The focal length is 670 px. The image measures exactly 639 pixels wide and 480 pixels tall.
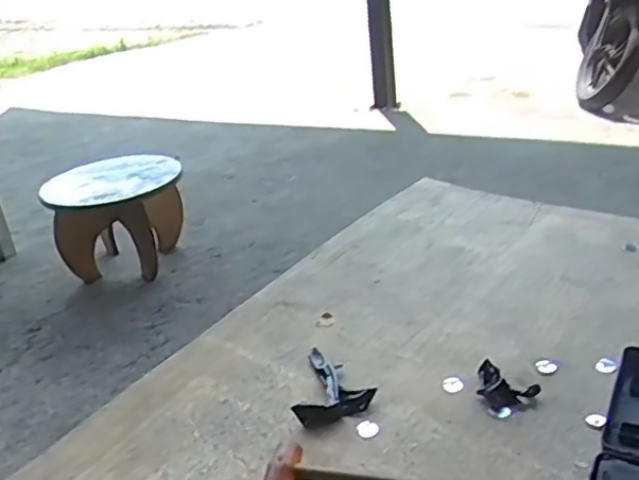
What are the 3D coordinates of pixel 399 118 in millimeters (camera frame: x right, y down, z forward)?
(336, -509, 2791)

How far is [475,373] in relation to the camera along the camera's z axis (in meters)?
1.24

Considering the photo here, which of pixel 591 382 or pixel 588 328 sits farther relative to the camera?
pixel 588 328

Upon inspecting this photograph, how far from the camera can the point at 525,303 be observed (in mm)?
1376

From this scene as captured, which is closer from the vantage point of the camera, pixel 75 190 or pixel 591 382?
pixel 591 382

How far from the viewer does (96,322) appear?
5.223 ft

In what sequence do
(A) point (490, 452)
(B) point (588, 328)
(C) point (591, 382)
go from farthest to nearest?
(B) point (588, 328) > (C) point (591, 382) > (A) point (490, 452)

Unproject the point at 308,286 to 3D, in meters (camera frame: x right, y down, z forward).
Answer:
(-0.025, 0.105, 1.519)

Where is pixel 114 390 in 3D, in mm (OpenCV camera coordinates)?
(-409, 299, 1325)

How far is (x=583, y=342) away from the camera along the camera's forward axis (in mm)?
1277

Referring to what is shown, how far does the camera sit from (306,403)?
1200mm

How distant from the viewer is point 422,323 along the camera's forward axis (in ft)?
4.49

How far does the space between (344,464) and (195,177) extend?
136.8 cm

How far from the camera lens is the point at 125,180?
1710 millimetres

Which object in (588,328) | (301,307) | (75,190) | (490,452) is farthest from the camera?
(75,190)

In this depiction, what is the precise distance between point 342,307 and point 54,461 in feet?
2.16

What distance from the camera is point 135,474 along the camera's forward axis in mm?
1117

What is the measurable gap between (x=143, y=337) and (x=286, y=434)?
0.50m

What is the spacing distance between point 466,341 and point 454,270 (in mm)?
302

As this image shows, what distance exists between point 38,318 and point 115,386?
429 mm

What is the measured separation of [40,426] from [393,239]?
0.91m

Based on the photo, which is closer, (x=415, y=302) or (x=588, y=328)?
(x=588, y=328)

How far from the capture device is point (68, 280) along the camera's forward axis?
180.5cm
